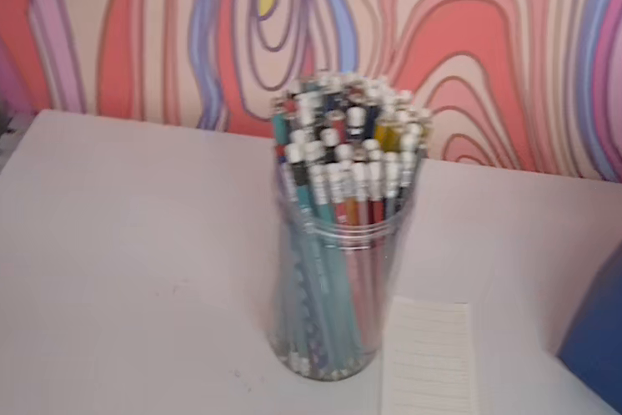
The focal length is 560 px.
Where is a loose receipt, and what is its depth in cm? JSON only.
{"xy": [428, 396], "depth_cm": 40.0}
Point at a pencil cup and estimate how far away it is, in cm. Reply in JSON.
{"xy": [341, 244], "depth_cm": 29.6}
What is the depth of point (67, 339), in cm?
39.1
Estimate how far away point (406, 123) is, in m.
0.275
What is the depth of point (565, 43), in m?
0.510
